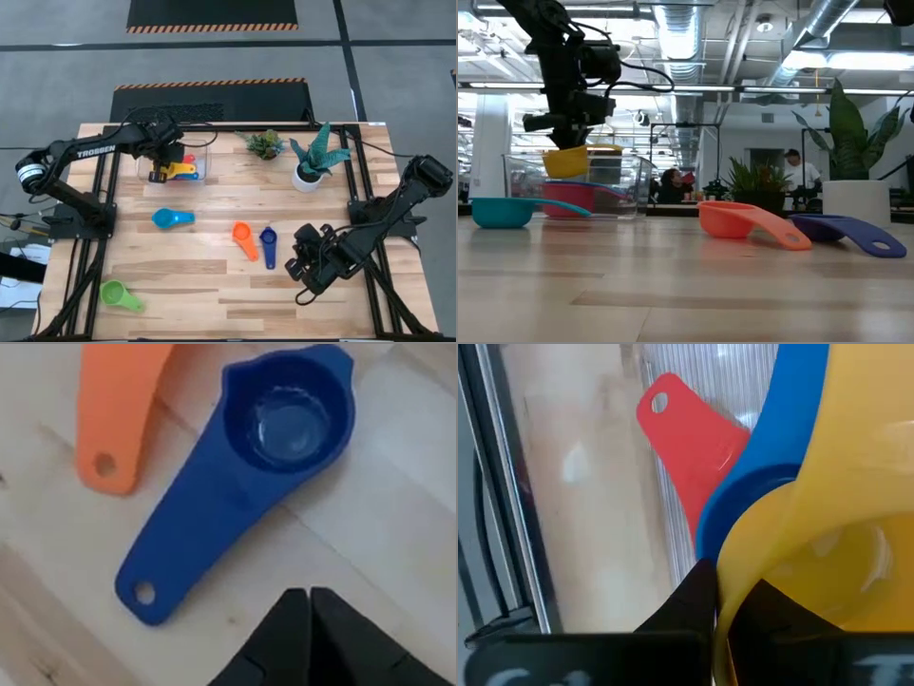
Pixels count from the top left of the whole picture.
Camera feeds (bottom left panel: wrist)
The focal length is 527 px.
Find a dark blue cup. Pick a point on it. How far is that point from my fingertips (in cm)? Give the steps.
Where the fingertips would meet: pixel (307, 612), depth ≈ 10.9 cm
Dark blue cup: pixel (247, 472), depth ≈ 20.3 cm
Ahead = object depth - fingertip depth = 20.3 - 10.9 = 9.4 cm
Right of the fingertips ≈ -1.4 cm
Down from the fingertips ≈ -3.8 cm
Distance = √(ahead² + right² + down²) = √(9.4² + (-1.4)² + (-3.8)²) = 10.2 cm
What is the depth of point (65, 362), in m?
0.247
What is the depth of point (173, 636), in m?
0.216
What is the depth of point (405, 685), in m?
0.066
